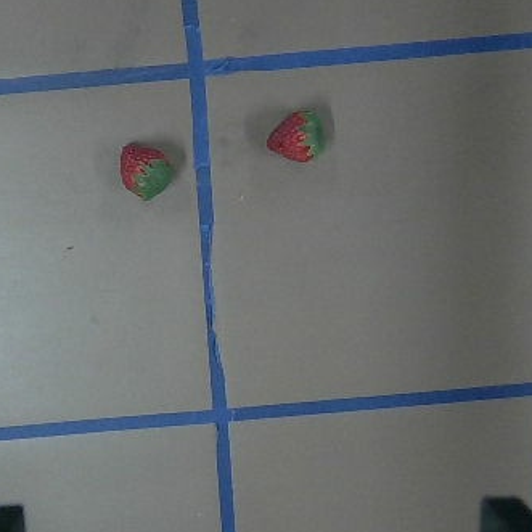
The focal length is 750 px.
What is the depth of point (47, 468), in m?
0.534
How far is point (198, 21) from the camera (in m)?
0.475
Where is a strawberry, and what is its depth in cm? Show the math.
Pixel: (298, 142)
Opposite edges: (282, 155), (319, 118)
Apparent span = √((319 - 282)² + (155 - 118)²) = 52 px
True span ≈ 3.1 cm
Distance = focal length · true span / apparent span = 750 · 3.1 / 52 = 44.7 cm
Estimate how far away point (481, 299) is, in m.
0.513
